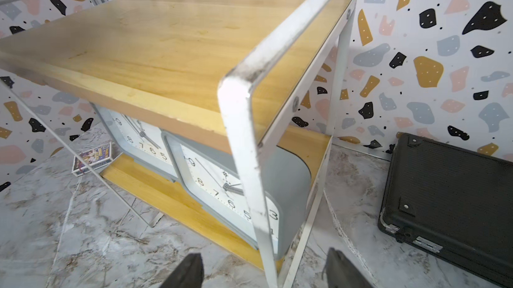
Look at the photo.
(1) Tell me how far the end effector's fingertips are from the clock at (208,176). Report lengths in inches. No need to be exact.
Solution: about 5 inches
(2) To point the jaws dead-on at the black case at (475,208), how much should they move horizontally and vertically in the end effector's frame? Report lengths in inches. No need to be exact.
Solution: right: 13 inches; down: 6 inches
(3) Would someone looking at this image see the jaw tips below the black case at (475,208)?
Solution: yes
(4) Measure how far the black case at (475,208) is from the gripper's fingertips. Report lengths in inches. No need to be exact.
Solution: about 16 inches
